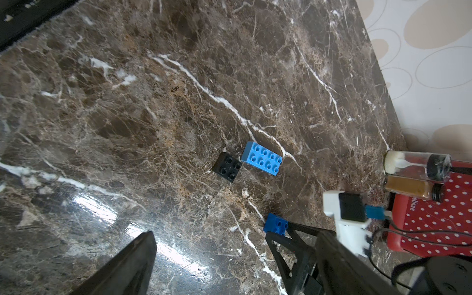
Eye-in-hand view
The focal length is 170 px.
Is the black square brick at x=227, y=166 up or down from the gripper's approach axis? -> Down.
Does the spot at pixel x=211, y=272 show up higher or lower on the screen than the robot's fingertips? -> Lower.
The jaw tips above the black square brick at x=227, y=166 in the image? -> No.
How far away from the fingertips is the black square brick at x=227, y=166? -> 14 cm.
